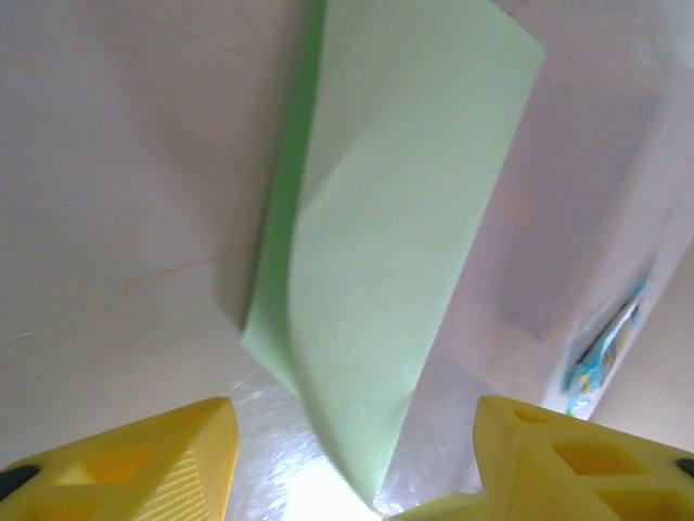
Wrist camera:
Checking pixel (631, 323) against pixel (328, 435), the farther from the camera turns out to be pixel (631, 323).
The camera is separated from pixel (566, 192) by 22 centimeters.
From the camera's viewpoint, the closer of pixel (204, 378) and pixel (478, 206) is pixel (204, 378).
